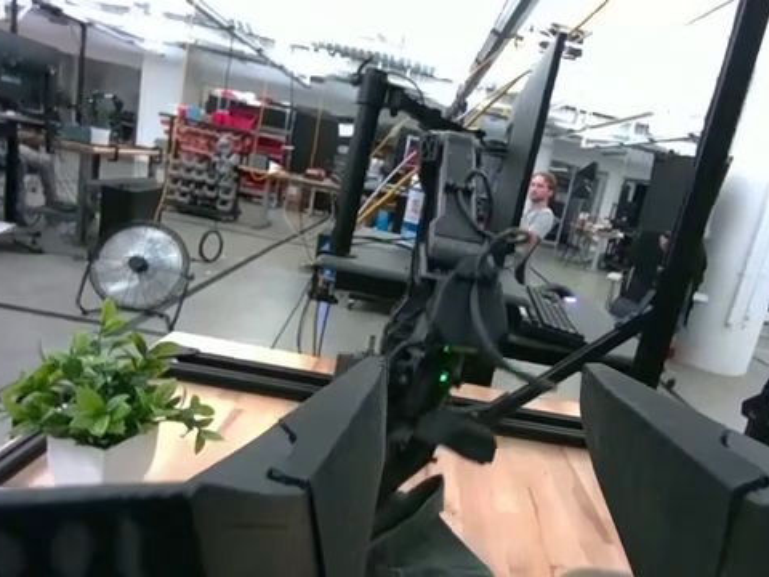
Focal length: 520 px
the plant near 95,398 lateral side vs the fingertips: left
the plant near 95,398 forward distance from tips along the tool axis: 28 centimeters
